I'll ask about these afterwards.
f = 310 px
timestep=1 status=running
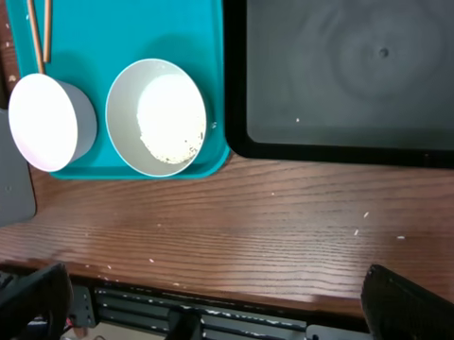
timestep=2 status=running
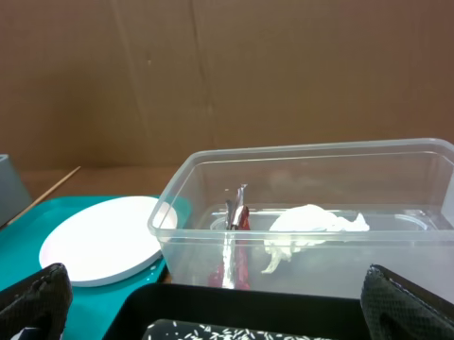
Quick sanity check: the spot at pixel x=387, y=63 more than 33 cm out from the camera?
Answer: yes
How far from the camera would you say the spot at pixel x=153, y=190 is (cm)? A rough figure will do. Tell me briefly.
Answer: Looks like 58 cm.
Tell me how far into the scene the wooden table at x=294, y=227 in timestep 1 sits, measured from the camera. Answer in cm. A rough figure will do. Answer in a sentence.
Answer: It's roughly 33 cm from the lens.
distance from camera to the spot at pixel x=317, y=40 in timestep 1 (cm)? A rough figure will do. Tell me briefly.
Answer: Maybe 28 cm.
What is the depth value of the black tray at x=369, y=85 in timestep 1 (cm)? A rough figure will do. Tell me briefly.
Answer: Looks like 28 cm.
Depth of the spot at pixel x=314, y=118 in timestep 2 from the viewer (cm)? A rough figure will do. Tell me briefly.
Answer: Around 58 cm.
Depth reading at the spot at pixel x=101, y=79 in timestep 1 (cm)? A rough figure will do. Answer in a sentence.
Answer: The camera is 38 cm from the spot at pixel x=101, y=79 in timestep 1.
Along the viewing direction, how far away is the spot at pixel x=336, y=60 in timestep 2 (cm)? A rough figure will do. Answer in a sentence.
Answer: It's roughly 53 cm from the lens.
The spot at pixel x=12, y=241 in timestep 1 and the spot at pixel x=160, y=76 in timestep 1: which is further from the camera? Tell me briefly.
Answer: The spot at pixel x=12, y=241 in timestep 1.
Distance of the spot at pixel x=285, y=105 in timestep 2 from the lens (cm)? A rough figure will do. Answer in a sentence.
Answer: The spot at pixel x=285, y=105 in timestep 2 sits about 58 cm away.
